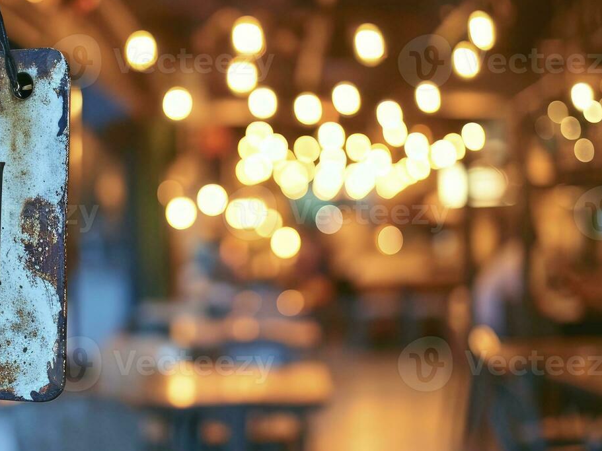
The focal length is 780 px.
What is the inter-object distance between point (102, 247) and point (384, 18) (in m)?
3.89

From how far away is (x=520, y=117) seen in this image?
7.97m

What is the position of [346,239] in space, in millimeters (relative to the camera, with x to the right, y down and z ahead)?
(910, 286, 16124)

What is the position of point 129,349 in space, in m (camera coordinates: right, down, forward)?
(-1.11, 0.80, 4.92)

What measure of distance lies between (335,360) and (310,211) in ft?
25.2

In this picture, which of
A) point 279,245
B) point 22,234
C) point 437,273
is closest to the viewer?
point 22,234

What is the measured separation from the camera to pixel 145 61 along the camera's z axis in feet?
14.5

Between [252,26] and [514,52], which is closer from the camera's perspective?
[252,26]

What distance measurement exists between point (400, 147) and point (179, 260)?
3.48 meters

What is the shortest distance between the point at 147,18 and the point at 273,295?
3.46 m

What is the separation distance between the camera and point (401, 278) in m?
12.7

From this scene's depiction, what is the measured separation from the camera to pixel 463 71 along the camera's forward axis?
197 inches

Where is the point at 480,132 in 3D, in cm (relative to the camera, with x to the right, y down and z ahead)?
(210, -110, 954)

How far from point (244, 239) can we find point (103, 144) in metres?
6.43

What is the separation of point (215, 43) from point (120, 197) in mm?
2777

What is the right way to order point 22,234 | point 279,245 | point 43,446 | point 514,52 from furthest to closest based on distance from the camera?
point 279,245 > point 514,52 > point 43,446 > point 22,234

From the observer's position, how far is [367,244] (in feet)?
53.0

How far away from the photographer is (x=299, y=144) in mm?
11664

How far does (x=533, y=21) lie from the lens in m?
7.73

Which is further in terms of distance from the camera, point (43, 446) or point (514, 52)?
point (514, 52)

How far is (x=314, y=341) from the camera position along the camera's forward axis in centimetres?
671

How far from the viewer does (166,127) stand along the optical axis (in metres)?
10.0

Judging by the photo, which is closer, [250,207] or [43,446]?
[43,446]
